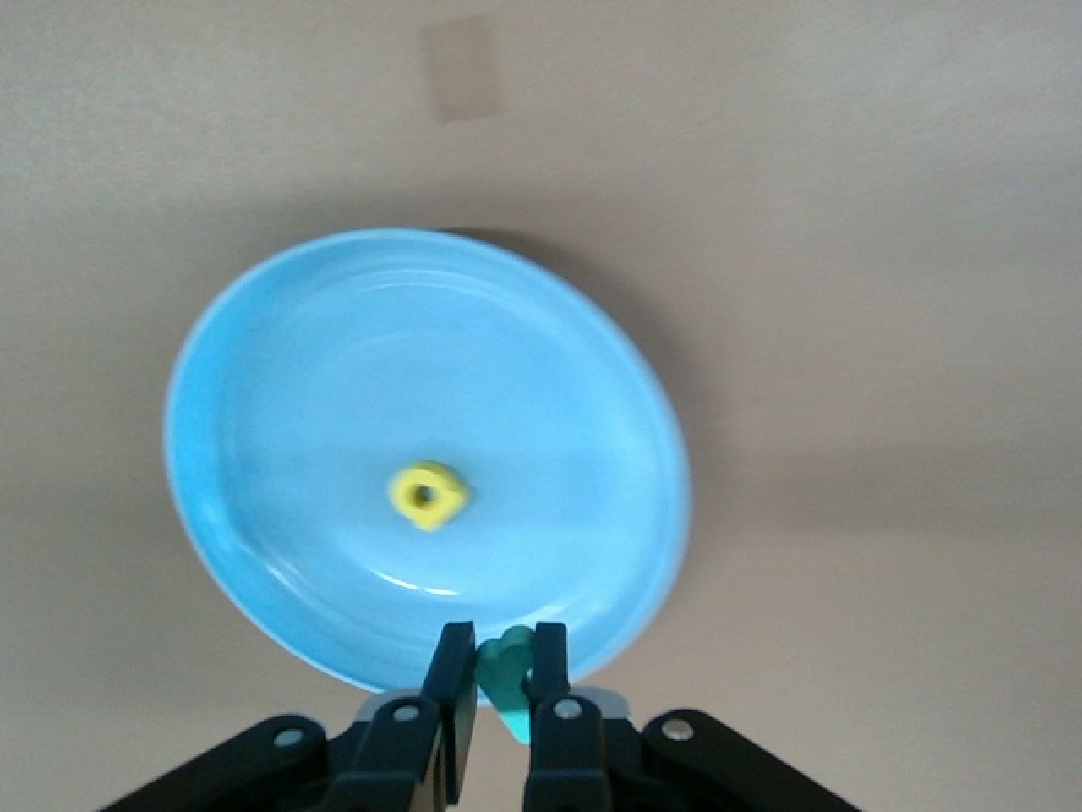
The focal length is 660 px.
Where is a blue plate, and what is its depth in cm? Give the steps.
Location: (366, 354)
Edges: (168, 472), (681, 441)
Size in pixels = √((681 − 168)² + (472 − 441)²) = 514 px
Actual size ≈ 19.4 cm
Depth = focal length × actual size / size in pixels = 660 × 19.4 / 514 = 24.9 cm
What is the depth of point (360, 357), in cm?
24.8
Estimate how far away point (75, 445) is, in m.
0.286
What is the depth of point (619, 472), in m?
0.250
